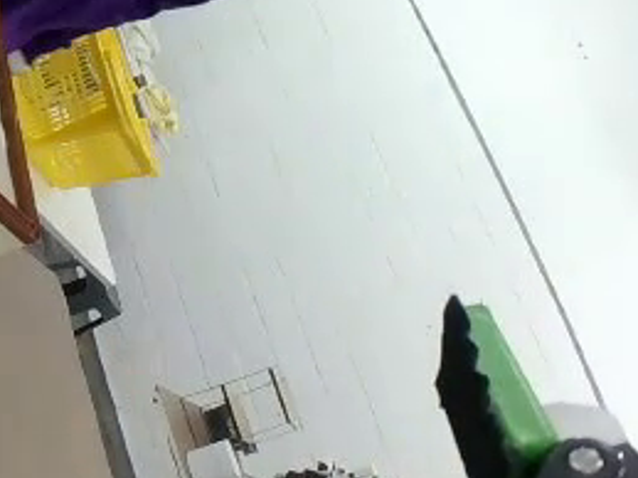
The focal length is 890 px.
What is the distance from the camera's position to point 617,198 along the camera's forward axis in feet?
14.154

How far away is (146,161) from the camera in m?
1.558

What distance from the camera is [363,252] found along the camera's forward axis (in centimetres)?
455.7

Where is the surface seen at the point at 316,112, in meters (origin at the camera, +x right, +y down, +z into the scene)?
(-0.010, -0.676, 4.757)

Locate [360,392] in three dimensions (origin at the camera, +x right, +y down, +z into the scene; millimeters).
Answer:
(215, 771, 4430)

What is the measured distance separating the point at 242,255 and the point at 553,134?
1.722 metres

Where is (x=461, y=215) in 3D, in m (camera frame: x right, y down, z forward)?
(0.721, -0.108, 4.476)

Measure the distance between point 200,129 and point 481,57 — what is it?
5.181 ft

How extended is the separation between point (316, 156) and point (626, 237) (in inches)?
65.37

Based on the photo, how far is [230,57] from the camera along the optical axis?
493.1 centimetres

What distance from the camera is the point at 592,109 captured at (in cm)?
442.9

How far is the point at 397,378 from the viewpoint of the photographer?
14.456 feet

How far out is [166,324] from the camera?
4.708 m

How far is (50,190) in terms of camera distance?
1587 millimetres

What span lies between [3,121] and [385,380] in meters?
3.940

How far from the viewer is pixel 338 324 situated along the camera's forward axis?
4511 millimetres
